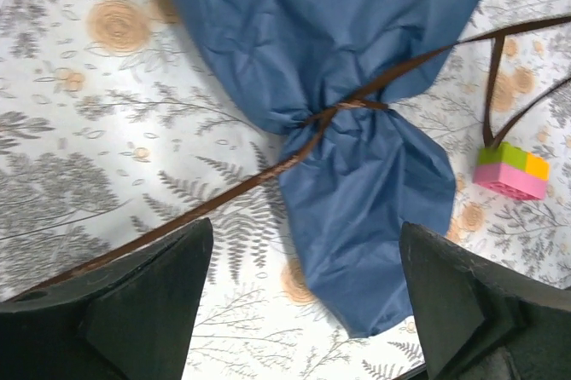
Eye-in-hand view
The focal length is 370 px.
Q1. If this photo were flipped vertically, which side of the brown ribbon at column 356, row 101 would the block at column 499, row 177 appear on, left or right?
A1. right

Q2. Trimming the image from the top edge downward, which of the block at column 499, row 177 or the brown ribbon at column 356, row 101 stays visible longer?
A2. the block

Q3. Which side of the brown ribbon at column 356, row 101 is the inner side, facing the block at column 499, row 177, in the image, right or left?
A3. right

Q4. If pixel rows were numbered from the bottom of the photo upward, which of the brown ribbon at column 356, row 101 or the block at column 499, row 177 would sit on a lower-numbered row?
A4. the block

